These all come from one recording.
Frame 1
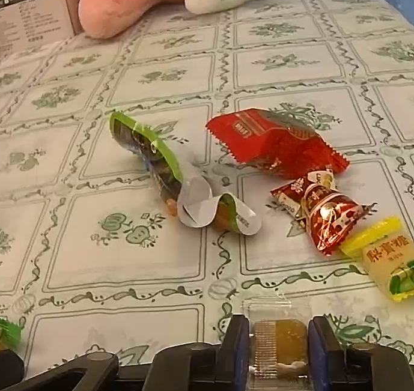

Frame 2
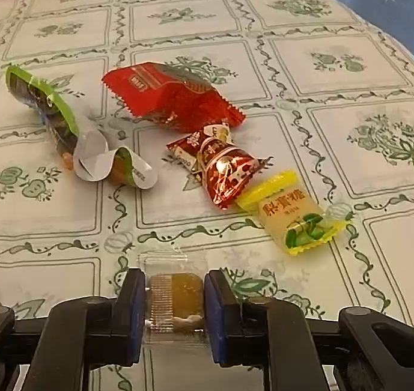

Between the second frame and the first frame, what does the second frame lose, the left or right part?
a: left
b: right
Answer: a: left
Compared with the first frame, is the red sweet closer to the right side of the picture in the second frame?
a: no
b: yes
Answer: a: no
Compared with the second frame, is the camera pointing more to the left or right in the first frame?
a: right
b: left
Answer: b: left
